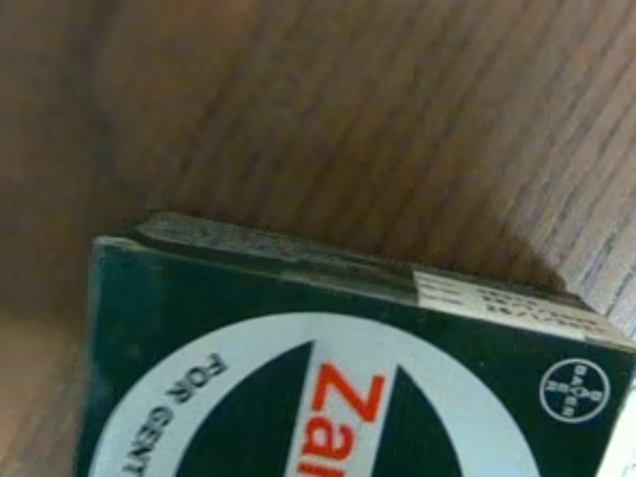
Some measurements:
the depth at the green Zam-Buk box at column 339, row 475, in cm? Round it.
about 8 centimetres
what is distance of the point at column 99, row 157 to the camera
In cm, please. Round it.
about 10 centimetres
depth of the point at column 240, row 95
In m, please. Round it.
about 0.10 metres
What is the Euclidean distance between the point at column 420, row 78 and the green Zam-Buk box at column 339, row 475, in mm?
about 54 millimetres
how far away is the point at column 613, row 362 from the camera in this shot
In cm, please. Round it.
about 8 centimetres
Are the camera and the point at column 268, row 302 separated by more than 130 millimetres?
nope
